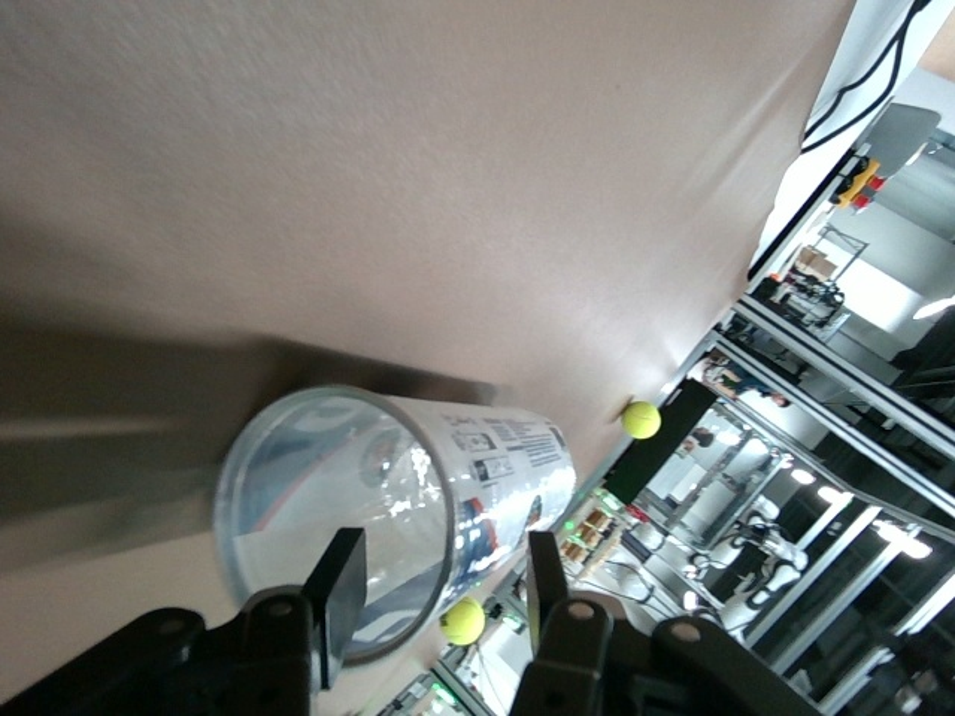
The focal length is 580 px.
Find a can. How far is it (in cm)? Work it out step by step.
Position in the image: (445, 484)
Endpoints: (300, 392), (461, 594)
Size in the image = sqrt((461 - 300)**2 + (594 - 392)**2) = 258 px
True size ~ 7.6 cm
Distance from the camera = focal length * true size / size in the image = 580 * 7.6 / 258 = 17.1 cm
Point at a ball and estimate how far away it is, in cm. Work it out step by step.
Position in the image: (642, 416)
Endpoints: (622, 420), (660, 420)
Size in the image = 660 - 622 = 38 px
True size ~ 6.4 cm
Distance from the camera = focal length * true size / size in the image = 580 * 6.4 / 38 = 97.7 cm
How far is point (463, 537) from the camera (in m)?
0.158
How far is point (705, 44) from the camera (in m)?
0.251
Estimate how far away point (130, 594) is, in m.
0.177
